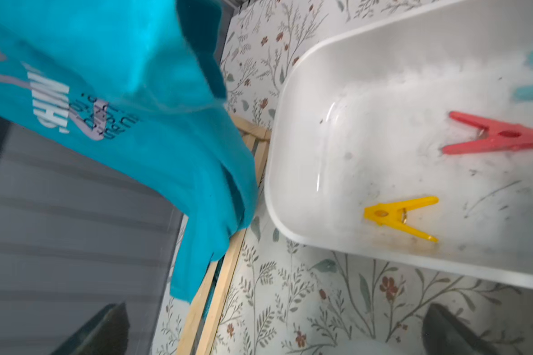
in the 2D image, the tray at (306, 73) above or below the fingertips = above
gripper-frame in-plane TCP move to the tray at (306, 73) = 3 cm to the right, 2 cm up
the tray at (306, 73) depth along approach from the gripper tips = 22 cm
